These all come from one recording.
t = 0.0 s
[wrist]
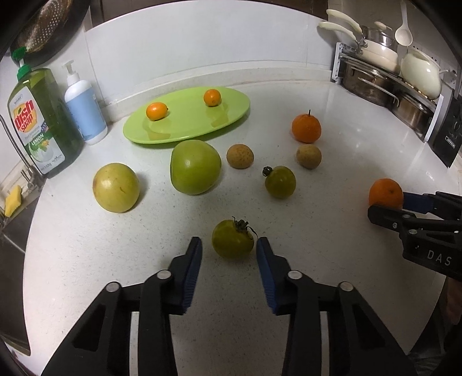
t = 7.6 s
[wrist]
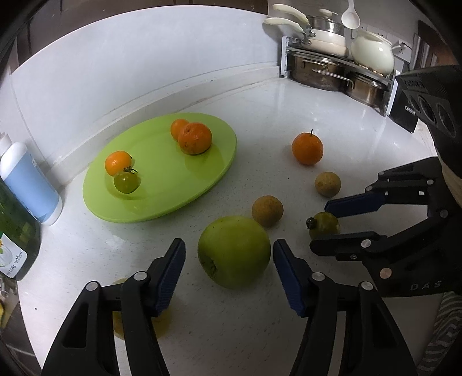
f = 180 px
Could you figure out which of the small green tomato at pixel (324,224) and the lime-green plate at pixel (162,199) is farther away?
My answer is the lime-green plate.
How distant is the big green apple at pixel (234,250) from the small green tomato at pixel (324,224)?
My estimate is 80 mm.
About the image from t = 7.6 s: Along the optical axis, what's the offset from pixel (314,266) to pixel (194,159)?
Around 89 mm deeper.
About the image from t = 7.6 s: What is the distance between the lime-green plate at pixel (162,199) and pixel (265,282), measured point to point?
My estimate is 121 mm.
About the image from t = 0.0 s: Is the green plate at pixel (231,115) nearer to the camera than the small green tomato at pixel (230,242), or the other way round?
The small green tomato is closest.
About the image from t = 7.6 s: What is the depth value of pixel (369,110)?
I'd say 373 mm.
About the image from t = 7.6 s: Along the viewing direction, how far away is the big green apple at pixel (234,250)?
Close to 98 mm.
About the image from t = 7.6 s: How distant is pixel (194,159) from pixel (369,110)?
Best guess: 549 mm.
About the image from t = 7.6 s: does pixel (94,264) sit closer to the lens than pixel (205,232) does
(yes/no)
No.
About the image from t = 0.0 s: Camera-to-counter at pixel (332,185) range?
Somewhere near 169 mm.
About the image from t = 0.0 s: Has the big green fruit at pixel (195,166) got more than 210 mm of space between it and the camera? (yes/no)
No.
